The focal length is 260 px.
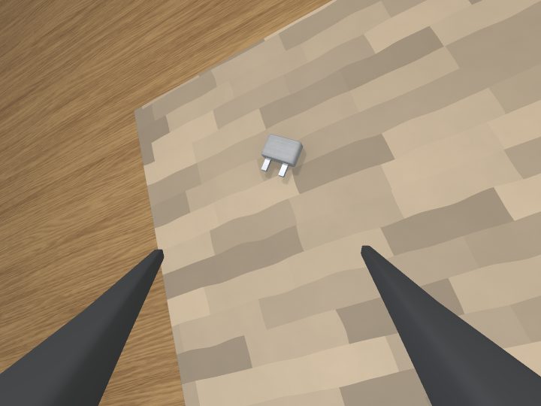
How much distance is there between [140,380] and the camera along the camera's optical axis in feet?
3.809

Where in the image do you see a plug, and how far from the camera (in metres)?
[281, 153], 0.288 metres

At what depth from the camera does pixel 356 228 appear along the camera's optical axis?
10.34 inches

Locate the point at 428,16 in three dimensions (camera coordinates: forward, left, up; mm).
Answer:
(283, -171, 201)

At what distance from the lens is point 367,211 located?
263 millimetres

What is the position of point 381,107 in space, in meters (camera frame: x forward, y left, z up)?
(0.279, -0.118, 0.101)

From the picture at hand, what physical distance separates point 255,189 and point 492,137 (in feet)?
0.773

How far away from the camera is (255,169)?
12.23 inches

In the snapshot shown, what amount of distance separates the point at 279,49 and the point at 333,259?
10.50 inches

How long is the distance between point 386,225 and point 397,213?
0.050 ft

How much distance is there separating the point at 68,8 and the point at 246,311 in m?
2.712

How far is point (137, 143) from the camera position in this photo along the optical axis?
1.452 m

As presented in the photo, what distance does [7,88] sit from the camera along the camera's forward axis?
197.7 cm

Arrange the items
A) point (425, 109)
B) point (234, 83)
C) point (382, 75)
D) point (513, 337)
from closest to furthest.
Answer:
point (513, 337) < point (425, 109) < point (382, 75) < point (234, 83)

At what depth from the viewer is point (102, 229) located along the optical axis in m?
1.405

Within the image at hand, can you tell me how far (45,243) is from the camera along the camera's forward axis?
1.520 metres

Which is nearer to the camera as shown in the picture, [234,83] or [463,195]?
[463,195]

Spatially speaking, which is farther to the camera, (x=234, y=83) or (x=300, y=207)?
(x=234, y=83)
